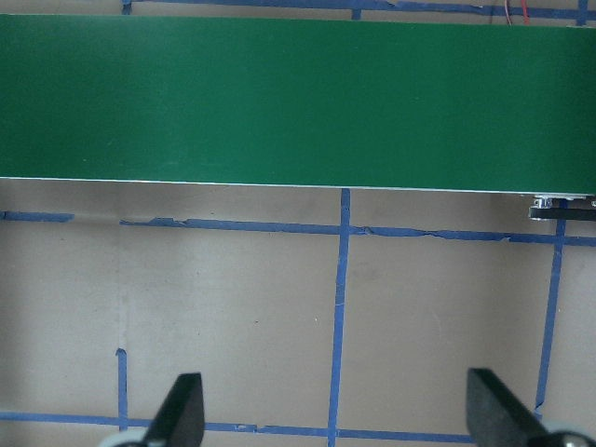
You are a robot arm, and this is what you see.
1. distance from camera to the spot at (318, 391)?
approx. 50 cm
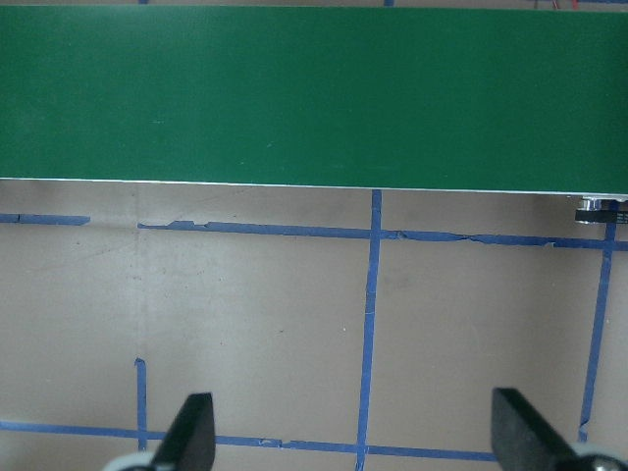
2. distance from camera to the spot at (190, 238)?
approx. 47 cm
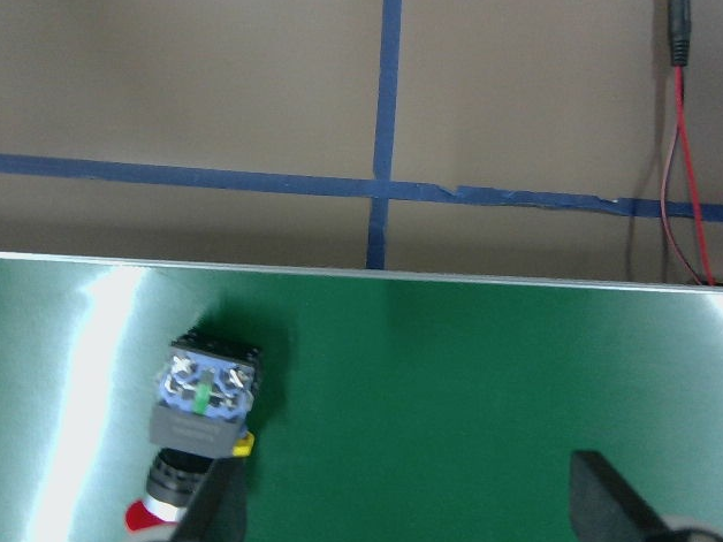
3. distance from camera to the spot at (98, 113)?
approx. 28 cm
